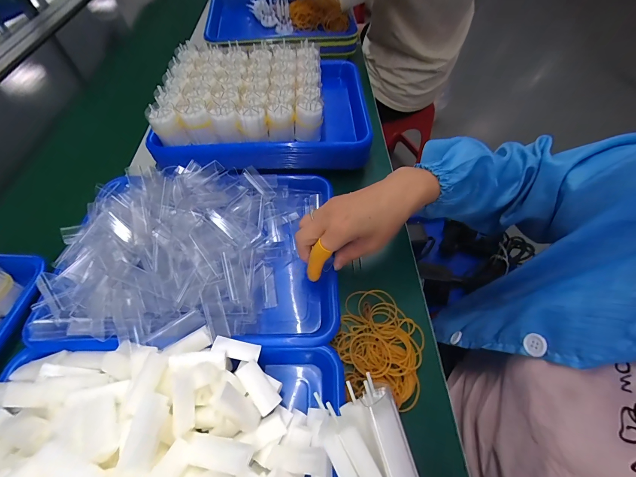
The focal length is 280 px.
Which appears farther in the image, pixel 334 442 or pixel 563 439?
pixel 563 439

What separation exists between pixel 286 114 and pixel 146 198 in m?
0.213

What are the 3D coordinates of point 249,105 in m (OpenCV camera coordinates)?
(-0.096, -0.188, 0.396)

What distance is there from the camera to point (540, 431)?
0.232 metres

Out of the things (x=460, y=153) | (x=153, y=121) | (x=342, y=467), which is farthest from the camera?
(x=153, y=121)

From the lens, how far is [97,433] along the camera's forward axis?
8.49 inches

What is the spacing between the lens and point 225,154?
1.351 feet

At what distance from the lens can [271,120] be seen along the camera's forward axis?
399 millimetres

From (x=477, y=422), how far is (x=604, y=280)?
8.49 inches

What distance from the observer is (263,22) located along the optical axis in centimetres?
71.3

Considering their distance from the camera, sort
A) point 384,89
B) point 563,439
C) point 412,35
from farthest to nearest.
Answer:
point 384,89 → point 412,35 → point 563,439

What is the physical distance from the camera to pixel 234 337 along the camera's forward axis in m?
0.283

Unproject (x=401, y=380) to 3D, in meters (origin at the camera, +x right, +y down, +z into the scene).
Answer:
(0.085, 0.146, 0.290)

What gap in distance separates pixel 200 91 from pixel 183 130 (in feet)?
0.216

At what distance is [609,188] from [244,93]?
0.436 metres

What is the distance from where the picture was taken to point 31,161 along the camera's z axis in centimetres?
140.8

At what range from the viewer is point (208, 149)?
0.407 meters

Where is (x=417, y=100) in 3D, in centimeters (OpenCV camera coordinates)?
(33.7, -46.6, 95.1)

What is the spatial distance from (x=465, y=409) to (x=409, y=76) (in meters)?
0.912

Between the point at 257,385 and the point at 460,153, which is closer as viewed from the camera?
the point at 257,385

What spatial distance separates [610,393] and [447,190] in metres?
0.201

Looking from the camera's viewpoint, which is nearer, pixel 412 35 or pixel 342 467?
pixel 342 467

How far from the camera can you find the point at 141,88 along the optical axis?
1337 mm
